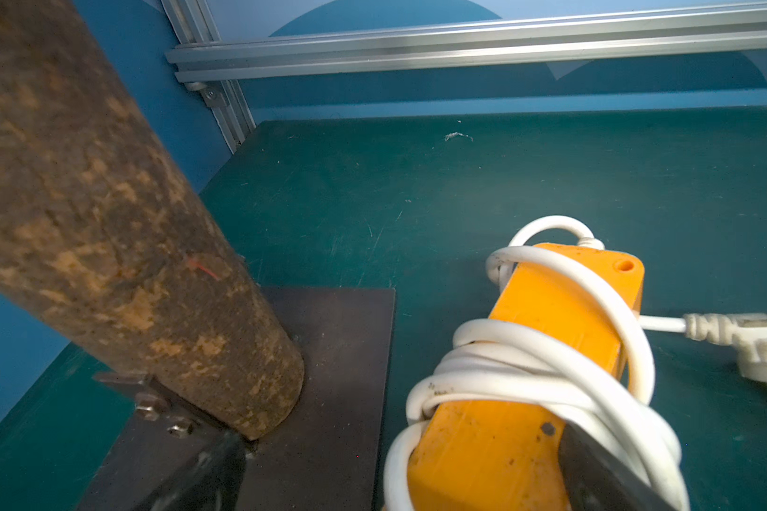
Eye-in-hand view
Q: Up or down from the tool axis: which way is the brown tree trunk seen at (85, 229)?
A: up
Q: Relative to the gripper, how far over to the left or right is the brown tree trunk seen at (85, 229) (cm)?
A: 7.4 cm left
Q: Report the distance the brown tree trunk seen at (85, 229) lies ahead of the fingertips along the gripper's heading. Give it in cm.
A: 0.7 cm
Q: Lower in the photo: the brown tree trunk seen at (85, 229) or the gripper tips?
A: the gripper tips
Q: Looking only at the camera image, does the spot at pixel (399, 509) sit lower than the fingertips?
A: yes
